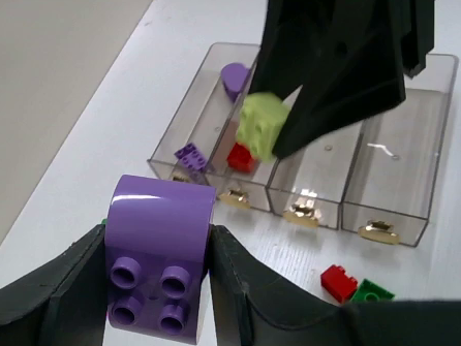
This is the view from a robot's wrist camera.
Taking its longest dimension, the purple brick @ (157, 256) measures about 53 millimeters.
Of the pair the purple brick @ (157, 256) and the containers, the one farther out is the containers.
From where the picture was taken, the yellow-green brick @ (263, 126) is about 234 millimeters away.
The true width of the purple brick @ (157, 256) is 31 millimeters.
